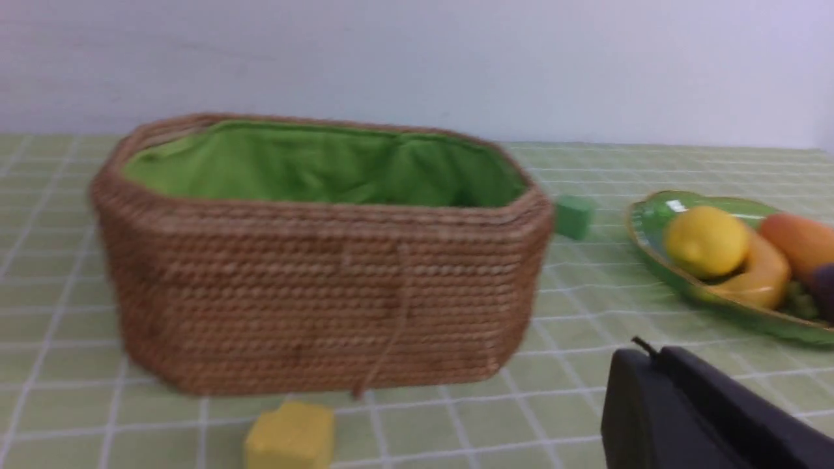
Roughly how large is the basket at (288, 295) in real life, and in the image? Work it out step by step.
Actual size ≈ 24.1 cm
Edges: (105, 254), (543, 256)
Apparent size = √((543 - 105)² + (256 - 254)²) = 438 px
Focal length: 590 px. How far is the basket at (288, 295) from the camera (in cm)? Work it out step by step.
Distance = focal length × actual size / apparent size = 590 × 24.1 / 438 = 32.5 cm
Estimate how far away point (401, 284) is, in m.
0.316
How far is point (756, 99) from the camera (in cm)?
94.7
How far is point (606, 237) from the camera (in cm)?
60.9
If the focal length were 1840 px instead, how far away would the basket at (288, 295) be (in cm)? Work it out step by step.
Distance = focal length × actual size / apparent size = 1840 × 24.1 / 438 = 101.2 cm
